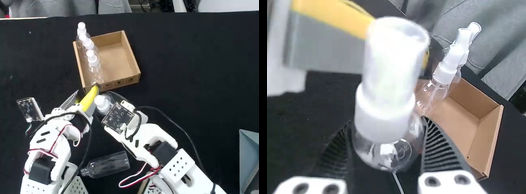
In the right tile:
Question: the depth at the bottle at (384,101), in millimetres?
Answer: Approx. 85 millimetres.

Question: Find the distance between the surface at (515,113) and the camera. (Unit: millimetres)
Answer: Approx. 422 millimetres.

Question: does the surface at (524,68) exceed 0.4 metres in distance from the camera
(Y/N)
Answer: Y.

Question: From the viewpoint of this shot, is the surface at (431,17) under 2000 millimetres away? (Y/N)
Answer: Y.

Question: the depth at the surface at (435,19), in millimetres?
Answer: Approx. 726 millimetres.

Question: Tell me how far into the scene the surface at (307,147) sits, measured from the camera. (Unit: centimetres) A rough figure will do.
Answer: Approx. 23 centimetres.

